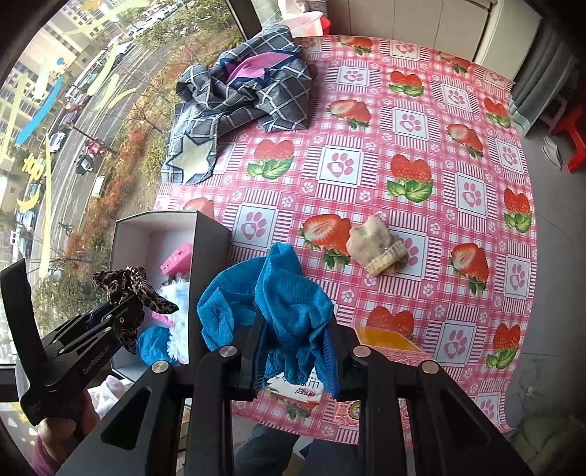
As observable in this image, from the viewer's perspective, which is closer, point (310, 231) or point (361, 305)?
point (361, 305)

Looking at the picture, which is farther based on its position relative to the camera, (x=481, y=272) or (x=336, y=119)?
(x=336, y=119)

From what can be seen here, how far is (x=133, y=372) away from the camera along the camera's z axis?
0.292 m

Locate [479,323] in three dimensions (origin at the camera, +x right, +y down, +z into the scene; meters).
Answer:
(0.303, 0.120, 0.267)

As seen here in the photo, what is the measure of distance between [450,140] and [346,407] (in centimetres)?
46.1

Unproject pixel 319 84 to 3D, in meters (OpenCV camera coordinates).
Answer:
(0.052, -0.362, 0.395)

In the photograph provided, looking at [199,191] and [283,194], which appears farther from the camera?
[199,191]

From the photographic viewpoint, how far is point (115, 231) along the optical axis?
0.317 m

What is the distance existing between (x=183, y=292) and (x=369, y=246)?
0.859 feet

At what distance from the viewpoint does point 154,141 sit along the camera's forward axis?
140.7cm

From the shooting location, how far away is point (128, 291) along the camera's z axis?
7.40 inches

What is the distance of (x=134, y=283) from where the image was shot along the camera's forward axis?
188 mm

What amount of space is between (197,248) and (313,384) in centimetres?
23.2

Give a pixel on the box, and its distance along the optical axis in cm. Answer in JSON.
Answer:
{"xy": [208, 234], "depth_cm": 30.9}

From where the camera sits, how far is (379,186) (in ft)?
1.105

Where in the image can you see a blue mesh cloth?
[270, 297]

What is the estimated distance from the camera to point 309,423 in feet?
0.908

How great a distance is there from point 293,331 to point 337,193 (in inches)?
11.48

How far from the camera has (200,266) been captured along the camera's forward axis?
0.949 feet

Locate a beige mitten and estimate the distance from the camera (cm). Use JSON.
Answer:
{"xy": [377, 249], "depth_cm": 28.6}

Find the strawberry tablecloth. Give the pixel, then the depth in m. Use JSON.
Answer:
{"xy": [403, 121], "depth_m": 0.345}
